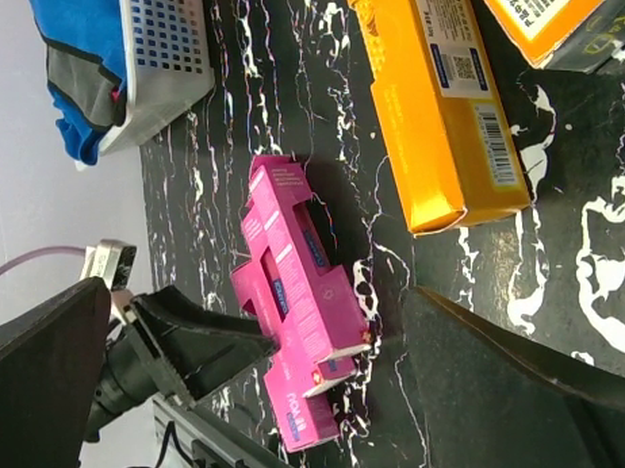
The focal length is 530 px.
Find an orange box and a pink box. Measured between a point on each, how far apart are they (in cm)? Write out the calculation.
Orange box: at (448, 141), depth ≈ 24.6 cm
Pink box: at (303, 418), depth ≈ 41.4 cm
Difference across the image ≈ 19.7 cm
Depth difference = 41.4 − 24.6 = 16.8 cm
Straight-line distance = √(difference across the image² + depth difference²) = √(19.7² + 16.8²) = 25.9 cm
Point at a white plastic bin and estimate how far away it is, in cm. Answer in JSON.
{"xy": [168, 66], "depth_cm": 53.2}
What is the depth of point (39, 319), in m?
0.111
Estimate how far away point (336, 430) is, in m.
0.416
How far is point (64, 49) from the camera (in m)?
0.601
